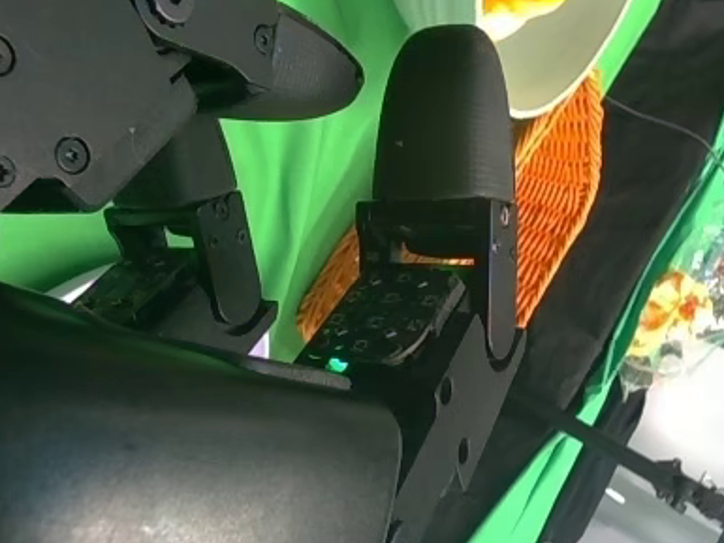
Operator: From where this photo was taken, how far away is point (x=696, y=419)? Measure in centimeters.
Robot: Approx. 173.0 cm
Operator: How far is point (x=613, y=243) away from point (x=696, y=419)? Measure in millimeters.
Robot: Approx. 984 mm
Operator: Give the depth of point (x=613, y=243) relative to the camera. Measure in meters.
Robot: Approx. 0.964 m
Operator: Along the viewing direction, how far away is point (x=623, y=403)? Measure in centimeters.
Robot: Approx. 109.9 cm
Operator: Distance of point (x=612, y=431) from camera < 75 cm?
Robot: No
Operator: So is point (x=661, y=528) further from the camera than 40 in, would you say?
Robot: Yes
